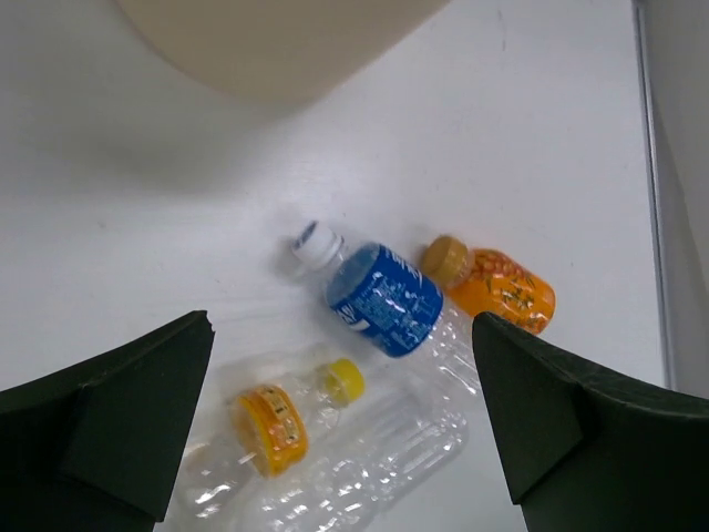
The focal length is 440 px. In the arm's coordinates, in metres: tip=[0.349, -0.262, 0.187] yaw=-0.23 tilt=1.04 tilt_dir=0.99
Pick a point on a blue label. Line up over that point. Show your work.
Blue label: pixel (390, 304)
Spot straight below the gripper: (222, 308)
Gap right in the image ≈ 0.100 m
Gap up in the image ≈ 0.002 m
Image right, in the arm's axes = (cos(yaw), sin(yaw)) = (cos(-0.23), sin(-0.23)) = (0.974, -0.228)
Image up, in the arm's axes = (-sin(yaw), cos(yaw)) = (0.228, 0.974)
Move = gap right · image right + gap up · image up = 0.100 · (0.974, -0.228) + 0.002 · (0.228, 0.974) = (0.098, -0.021) m
Goal = tip + move = (0.349, -0.262) + (0.098, -0.021) = (0.447, -0.283) m
Length of the move = √(0.098² + (-0.021)²) = 0.100 m
Lined up to begin with (within 0.02 m)? 0.100 ≥ 0.02, so no
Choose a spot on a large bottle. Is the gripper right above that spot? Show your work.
Large bottle: pixel (279, 416)
Spot straight below the gripper: (222, 308)
Gap right in the image ≈ 0.025 m
Gap up in the image ≈ -0.066 m
Image right, in the arm's axes = (cos(yaw), sin(yaw)) = (cos(-0.23), sin(-0.23)) = (0.974, -0.228)
Image up, in the arm's axes = (-sin(yaw), cos(yaw)) = (0.228, 0.974)
Move = gap right · image right + gap up · image up = 0.025 · (0.974, -0.228) + (-0.066) · (0.228, 0.974) = (0.009, -0.070) m
Goal = tip + move = (0.349, -0.262) + (0.009, -0.070) = (0.358, -0.332) m
Length of the move = √(0.009² + (-0.070)²) = 0.071 m
Lined up (within 0.02 m)? 0.071 ≥ 0.02, so no
